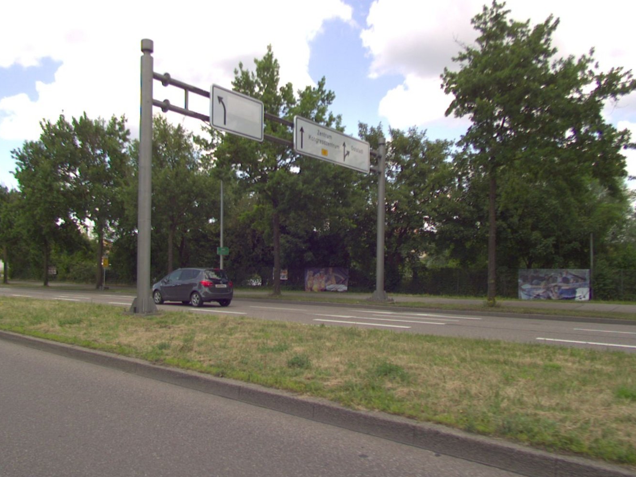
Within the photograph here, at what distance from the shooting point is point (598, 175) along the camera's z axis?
54.3ft

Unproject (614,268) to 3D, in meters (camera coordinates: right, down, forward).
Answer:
(15.85, 1.60, 27.32)

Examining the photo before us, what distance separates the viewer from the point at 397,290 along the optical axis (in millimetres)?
31314

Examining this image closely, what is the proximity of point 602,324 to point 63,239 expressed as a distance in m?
40.6

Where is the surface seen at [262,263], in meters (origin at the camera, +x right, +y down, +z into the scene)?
(-4.33, 1.89, 36.87)

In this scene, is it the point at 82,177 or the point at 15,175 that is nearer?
the point at 82,177

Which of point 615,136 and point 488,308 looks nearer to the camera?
point 615,136

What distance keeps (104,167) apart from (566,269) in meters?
30.6

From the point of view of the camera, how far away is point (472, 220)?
27.9 metres

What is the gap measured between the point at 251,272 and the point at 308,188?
16.5 metres

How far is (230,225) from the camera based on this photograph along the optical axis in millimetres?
35588

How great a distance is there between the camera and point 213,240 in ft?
121

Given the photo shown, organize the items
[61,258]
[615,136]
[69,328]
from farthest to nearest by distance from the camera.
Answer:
[61,258] → [615,136] → [69,328]

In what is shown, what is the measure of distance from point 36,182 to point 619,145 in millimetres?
32685

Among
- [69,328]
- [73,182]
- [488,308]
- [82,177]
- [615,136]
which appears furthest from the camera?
[73,182]

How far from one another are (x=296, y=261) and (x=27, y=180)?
66.8 ft

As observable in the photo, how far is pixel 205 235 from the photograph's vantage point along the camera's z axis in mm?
43803

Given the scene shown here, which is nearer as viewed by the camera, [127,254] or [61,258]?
[127,254]

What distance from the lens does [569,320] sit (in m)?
15.8

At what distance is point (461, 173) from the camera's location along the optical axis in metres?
20.6

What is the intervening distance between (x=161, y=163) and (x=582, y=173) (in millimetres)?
25023

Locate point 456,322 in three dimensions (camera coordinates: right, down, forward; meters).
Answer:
(4.12, 2.45, 14.77)

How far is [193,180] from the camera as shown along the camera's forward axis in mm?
29188
